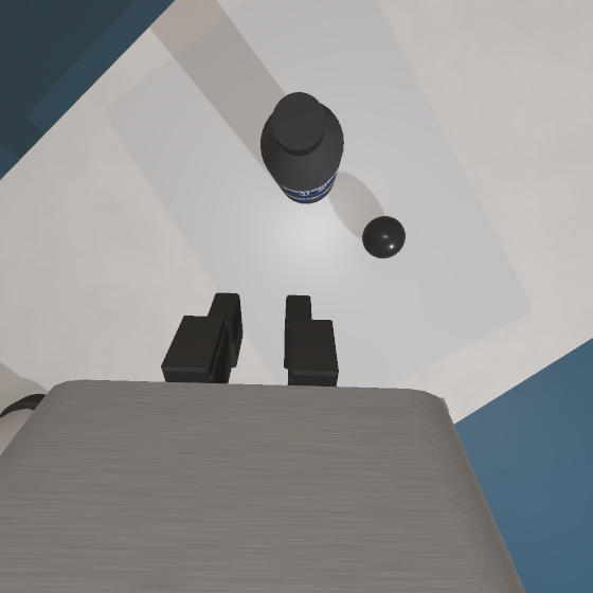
To bring the tool in line with the ball, nudge it right.
From the end effector fingertips to the bottle it is 102 mm.
Of the spot at x=465, y=358 and the spot at x=56, y=263, the fingers are closer to the spot at x=465, y=358.
To center on the spot at x=339, y=158, the arm must translate right.
